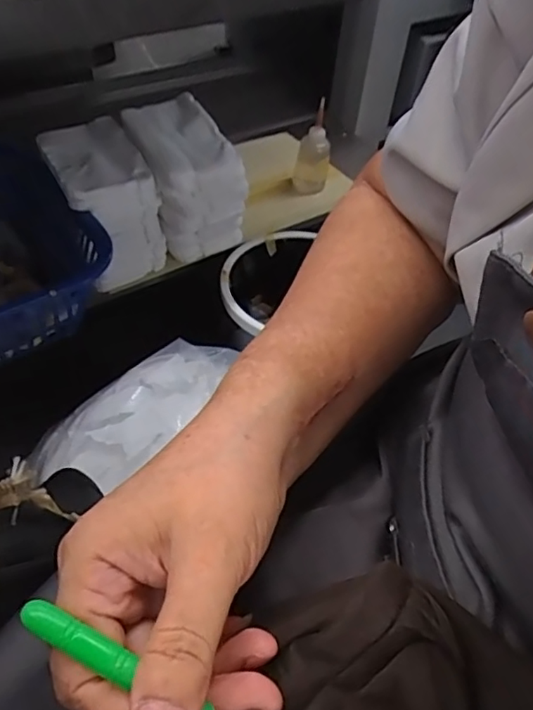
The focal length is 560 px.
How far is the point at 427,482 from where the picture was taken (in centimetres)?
28.2

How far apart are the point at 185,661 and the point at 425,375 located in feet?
0.856

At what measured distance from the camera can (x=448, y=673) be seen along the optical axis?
18.7cm

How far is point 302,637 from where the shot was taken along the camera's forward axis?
201 mm

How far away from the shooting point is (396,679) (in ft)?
0.615

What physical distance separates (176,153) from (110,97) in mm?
818

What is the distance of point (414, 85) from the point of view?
1.291m

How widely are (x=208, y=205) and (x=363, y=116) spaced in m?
0.572

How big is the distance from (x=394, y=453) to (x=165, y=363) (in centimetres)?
55.2

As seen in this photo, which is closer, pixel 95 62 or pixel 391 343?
pixel 391 343

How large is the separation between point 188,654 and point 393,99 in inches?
53.27

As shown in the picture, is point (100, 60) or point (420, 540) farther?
point (100, 60)

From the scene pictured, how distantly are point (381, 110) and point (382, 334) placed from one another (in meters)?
1.161

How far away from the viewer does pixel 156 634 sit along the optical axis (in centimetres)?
16.9

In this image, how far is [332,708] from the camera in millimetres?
194

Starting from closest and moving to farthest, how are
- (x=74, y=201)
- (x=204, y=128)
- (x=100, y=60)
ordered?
(x=74, y=201) < (x=204, y=128) < (x=100, y=60)

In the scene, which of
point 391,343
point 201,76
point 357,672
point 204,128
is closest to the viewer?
point 357,672

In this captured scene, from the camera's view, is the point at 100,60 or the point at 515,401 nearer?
the point at 515,401

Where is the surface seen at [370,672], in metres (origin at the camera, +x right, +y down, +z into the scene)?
(0.036, 0.111, 0.196)

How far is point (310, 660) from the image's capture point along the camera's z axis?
0.643 ft

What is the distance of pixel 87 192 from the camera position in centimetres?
78.3

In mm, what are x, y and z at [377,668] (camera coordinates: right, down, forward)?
(39, 109, 195)

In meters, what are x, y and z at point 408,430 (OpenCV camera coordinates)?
(0.083, 0.044, 0.326)
